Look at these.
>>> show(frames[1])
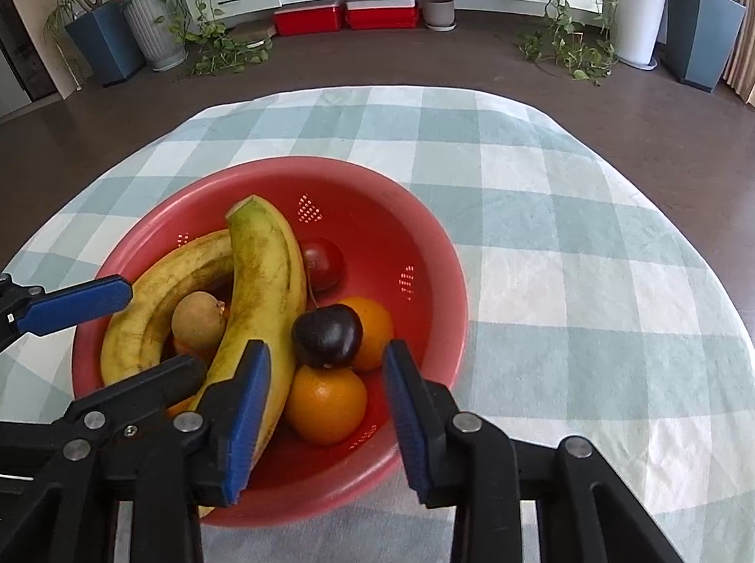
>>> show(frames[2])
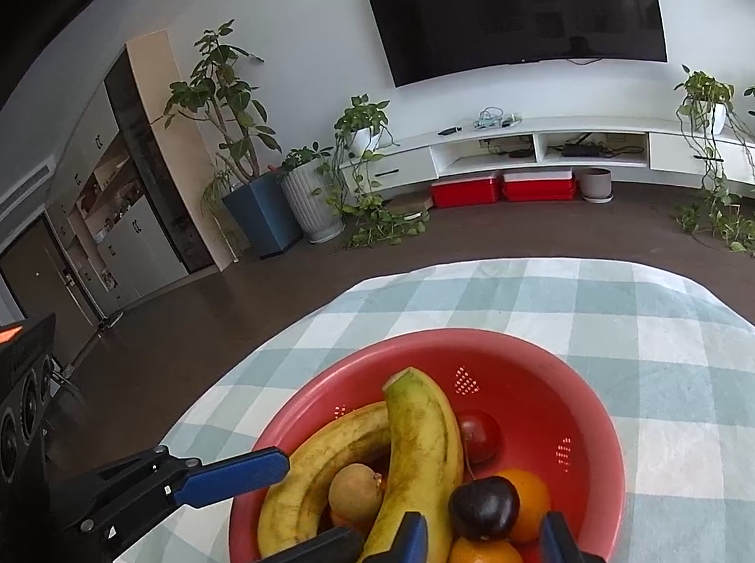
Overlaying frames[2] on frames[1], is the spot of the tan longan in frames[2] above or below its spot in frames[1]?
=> below
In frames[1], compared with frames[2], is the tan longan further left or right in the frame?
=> left
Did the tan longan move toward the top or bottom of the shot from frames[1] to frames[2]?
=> bottom
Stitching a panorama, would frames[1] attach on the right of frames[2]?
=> yes
